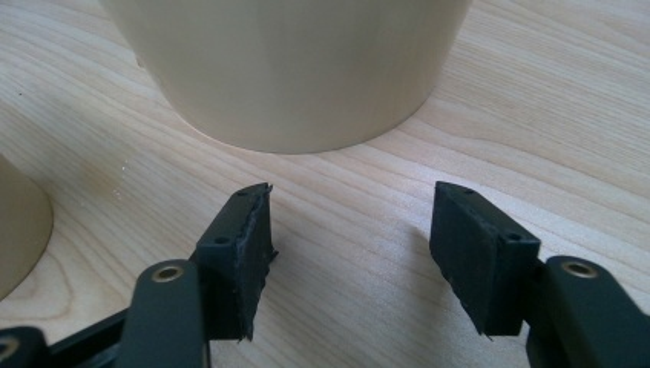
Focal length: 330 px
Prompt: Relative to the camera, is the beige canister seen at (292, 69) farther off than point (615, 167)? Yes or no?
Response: no

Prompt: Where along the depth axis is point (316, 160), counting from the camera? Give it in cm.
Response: Looks like 12.7 cm.

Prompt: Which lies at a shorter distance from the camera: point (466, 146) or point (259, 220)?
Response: That's point (259, 220).

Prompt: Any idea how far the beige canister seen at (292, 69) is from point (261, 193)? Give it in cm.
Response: Estimated: 3.7 cm.

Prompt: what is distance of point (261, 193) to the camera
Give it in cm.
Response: It's 8.5 cm away.

